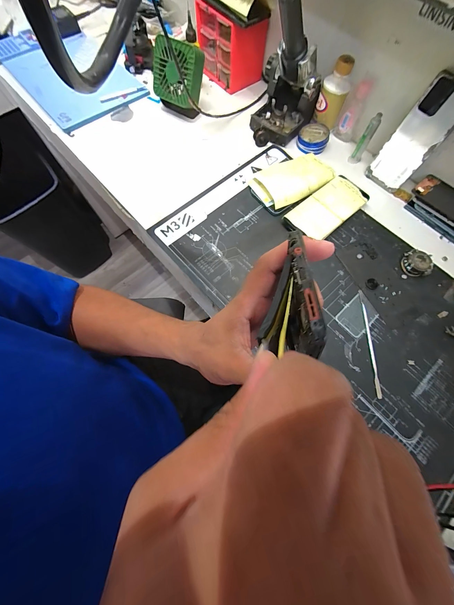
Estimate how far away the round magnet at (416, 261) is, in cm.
40.0
